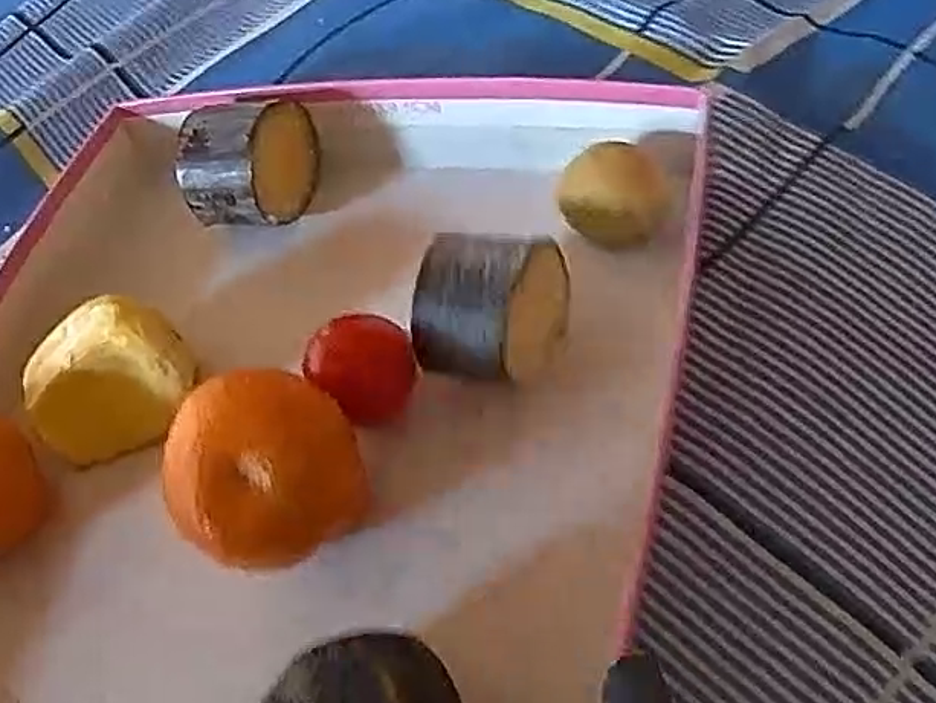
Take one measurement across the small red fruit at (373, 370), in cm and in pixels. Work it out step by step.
Actual size ≈ 2.6 cm
Edges: (326, 325), (408, 404)
Size in pixels = sqrt((408 - 326)^2 + (404 - 325)^2) = 114 px
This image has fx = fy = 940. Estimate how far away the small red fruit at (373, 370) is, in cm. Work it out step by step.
Depth = focal length * actual size / size in pixels = 940 * 2.6 / 114 = 21.4 cm
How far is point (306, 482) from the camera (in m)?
0.180
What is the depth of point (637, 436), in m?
0.202
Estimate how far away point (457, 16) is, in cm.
30.7
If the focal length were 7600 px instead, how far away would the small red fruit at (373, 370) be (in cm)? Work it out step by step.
Depth = focal length * actual size / size in pixels = 7600 * 2.6 / 114 = 173.3 cm
